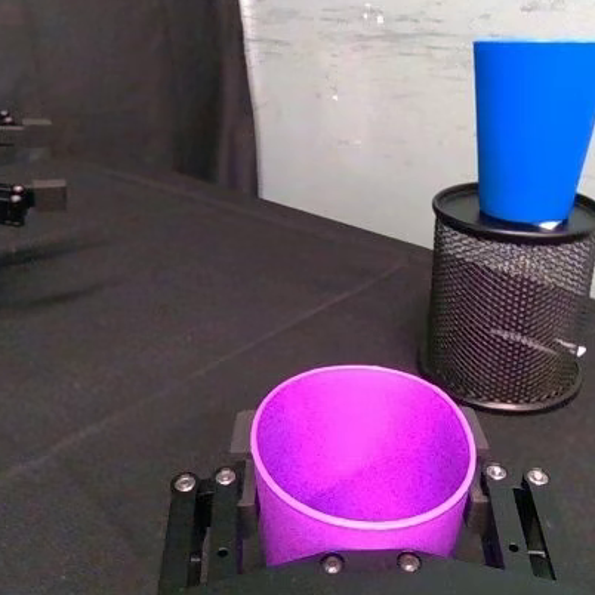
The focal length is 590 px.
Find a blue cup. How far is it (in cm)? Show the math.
Location: (536, 132)
Edges: (477, 132), (592, 134)
Size in pixels = sqrt((592 - 477)^2 + (134 - 132)^2) = 115 px
True size ≈ 5.1 cm
Depth = focal length * true size / size in pixels = 590 * 5.1 / 115 = 26.2 cm
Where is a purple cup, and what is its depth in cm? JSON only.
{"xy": [361, 472], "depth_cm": 16.8}
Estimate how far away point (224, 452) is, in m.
0.27
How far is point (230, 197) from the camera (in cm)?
65.5
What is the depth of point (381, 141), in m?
0.88
